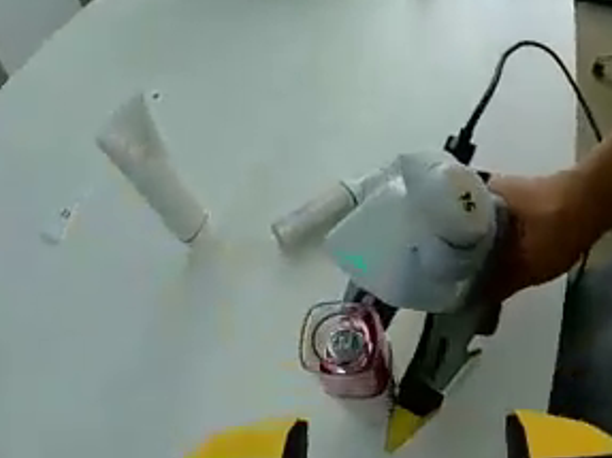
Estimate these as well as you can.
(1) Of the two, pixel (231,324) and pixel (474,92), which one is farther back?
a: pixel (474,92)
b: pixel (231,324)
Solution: a: pixel (474,92)
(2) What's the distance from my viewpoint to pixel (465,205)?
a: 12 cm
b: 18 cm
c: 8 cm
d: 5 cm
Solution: b: 18 cm
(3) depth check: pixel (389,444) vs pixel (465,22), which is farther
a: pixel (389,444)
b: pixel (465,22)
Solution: b: pixel (465,22)
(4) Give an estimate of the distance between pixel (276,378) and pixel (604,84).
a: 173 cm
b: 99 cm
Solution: a: 173 cm
